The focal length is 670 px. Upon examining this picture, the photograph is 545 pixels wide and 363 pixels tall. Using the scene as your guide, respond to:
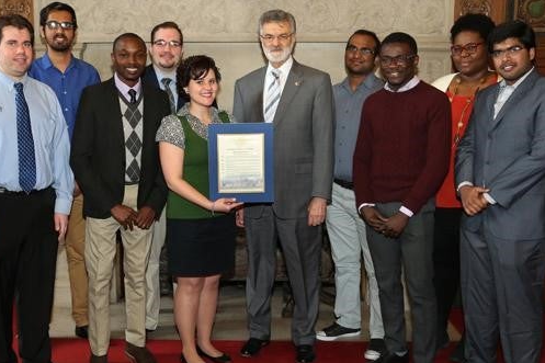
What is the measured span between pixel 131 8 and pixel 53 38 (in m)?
1.02

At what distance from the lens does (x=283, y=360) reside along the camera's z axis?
374cm

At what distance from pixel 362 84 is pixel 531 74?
3.24 ft

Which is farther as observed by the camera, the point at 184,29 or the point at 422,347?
the point at 184,29

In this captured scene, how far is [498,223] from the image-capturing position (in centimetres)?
312

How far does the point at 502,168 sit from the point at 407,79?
0.61 metres

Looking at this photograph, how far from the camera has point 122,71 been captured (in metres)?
3.37

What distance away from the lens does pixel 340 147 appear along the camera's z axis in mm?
3830

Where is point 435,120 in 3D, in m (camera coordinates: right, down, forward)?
(0.76, -0.29, 3.15)

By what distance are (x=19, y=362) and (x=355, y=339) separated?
195cm

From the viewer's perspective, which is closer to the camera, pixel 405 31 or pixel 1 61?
pixel 1 61

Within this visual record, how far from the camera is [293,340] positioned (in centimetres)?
379

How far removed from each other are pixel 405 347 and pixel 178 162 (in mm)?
1551

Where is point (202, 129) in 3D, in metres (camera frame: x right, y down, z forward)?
(-0.35, -0.25, 3.32)

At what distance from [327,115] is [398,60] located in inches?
19.6

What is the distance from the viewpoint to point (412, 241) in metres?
3.26

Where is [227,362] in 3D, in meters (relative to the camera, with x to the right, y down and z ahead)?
(-0.25, 0.99, 3.64)

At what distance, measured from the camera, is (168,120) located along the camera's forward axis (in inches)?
129

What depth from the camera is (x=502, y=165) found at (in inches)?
122

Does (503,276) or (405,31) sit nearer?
(503,276)

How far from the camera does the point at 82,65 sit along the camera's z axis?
12.6 feet
